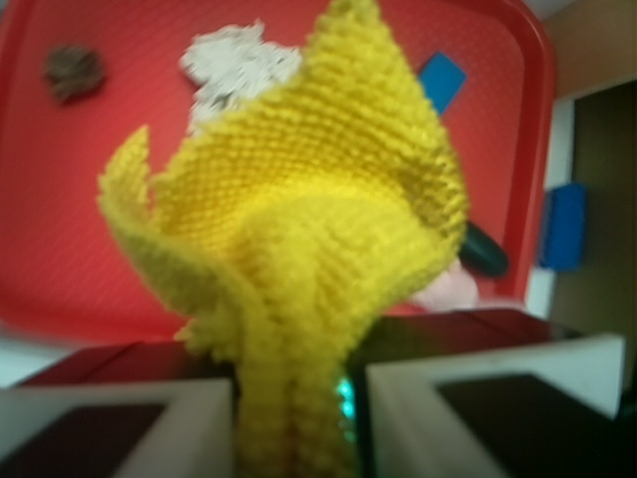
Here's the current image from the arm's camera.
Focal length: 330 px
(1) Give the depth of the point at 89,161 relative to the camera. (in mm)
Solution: It's 199 millimetres away.
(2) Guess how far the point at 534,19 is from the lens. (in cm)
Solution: That's 24.2 centimetres.
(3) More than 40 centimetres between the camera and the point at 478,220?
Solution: no
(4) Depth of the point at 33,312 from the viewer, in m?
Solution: Close to 0.193 metres.
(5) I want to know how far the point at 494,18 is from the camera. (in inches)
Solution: 9.5 inches, roughly.
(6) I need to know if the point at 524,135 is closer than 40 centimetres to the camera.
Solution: yes
